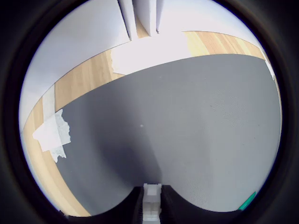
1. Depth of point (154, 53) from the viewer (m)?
Roughly 0.091 m.
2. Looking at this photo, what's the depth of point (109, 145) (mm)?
I'd estimate 88 mm.
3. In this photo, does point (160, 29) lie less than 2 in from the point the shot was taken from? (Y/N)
N.
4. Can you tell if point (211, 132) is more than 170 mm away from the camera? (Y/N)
N.
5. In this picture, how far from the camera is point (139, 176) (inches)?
It's roughly 3.4 in from the lens.
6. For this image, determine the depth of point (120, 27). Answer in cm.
6.7 cm, roughly.
